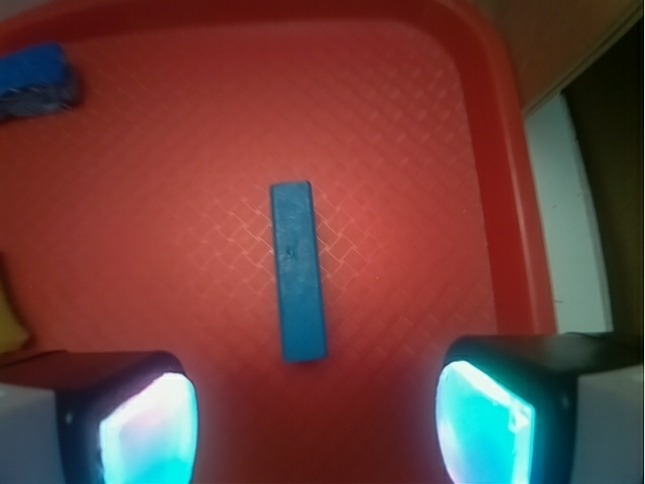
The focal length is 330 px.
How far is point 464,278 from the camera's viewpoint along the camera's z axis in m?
0.143

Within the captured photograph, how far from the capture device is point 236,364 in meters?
0.135

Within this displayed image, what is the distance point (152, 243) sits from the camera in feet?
0.466

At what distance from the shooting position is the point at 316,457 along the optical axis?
13.0cm

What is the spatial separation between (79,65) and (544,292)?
23.8 cm

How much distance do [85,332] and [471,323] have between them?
0.535ft

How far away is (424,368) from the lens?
136 mm

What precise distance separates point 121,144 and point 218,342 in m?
0.100

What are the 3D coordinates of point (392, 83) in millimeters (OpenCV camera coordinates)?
(42, -79, 158)

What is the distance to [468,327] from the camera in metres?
0.140

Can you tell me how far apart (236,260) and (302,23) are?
0.402ft

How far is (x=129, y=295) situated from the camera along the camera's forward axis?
0.451 ft

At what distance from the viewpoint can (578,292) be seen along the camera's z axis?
0.152 metres

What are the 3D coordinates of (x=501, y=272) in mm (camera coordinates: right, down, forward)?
(85, 11, 141)

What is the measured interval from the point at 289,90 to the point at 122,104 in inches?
3.13

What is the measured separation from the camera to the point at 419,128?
0.507ft

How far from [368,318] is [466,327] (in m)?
0.042

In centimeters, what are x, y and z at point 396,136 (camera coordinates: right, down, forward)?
(4.2, -5.1, 15.4)
